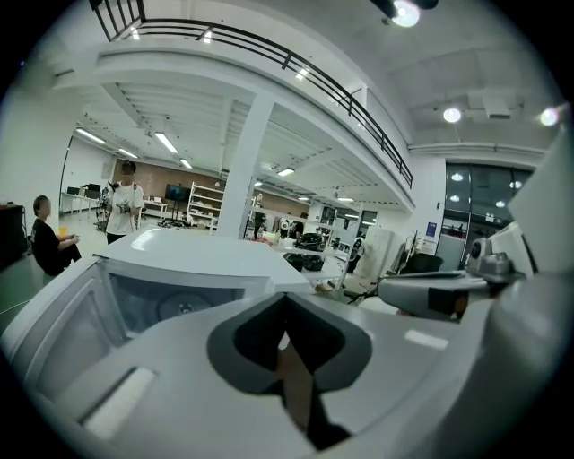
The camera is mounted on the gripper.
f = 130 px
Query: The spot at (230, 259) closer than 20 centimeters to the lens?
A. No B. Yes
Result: A.
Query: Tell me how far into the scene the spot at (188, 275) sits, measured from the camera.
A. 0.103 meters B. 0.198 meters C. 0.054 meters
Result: B.
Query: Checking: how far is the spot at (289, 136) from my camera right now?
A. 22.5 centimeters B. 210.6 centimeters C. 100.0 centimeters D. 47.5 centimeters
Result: B.
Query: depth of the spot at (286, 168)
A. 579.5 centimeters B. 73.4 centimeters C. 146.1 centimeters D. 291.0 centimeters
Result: D.
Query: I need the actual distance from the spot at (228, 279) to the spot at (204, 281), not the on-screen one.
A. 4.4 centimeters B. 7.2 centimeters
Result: A.
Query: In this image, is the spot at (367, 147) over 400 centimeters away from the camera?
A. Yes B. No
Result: B.
